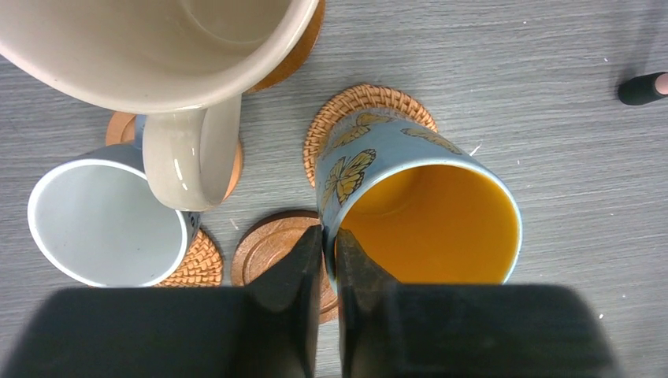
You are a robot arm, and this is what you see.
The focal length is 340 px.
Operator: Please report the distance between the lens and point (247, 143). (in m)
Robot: 0.24m
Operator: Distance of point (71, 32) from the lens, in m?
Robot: 0.09m
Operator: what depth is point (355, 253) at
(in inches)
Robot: 4in
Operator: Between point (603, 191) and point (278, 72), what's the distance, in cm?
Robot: 28cm
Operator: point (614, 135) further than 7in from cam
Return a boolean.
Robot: true
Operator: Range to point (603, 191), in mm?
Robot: 280mm
